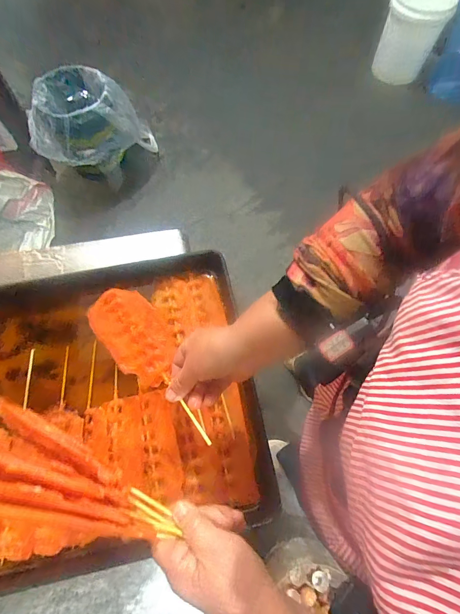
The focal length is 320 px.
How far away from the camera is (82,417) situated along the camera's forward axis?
47.0 cm

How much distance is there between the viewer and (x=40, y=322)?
20.92 inches

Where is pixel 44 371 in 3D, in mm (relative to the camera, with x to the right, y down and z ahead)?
(-293, 102, 508)

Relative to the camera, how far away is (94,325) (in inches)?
17.48

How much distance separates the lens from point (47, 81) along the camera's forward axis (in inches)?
51.72

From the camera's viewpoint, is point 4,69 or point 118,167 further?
point 4,69

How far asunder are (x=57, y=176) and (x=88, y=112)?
1.158ft

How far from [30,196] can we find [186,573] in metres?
1.285

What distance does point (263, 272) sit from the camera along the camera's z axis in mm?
1650

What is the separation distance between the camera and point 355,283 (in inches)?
11.31

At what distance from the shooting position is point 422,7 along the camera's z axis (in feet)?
5.060

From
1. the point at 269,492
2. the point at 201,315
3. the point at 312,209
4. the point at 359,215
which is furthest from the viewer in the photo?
the point at 312,209

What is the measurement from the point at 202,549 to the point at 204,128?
6.761 ft

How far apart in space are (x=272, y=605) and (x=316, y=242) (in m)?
0.305

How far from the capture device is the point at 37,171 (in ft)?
4.640

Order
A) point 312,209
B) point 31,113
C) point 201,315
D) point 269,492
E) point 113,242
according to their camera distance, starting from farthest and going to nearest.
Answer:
point 312,209, point 31,113, point 113,242, point 201,315, point 269,492

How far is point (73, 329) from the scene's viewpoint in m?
0.526

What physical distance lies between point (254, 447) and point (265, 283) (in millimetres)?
1253

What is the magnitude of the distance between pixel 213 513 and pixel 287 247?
1405 millimetres

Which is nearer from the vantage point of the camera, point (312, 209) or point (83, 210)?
point (83, 210)

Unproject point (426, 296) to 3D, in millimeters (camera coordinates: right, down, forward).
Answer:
(131, -7, 213)

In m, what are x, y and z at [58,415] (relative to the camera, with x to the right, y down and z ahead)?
(-0.251, 0.158, 0.468)

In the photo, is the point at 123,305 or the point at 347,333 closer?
the point at 347,333
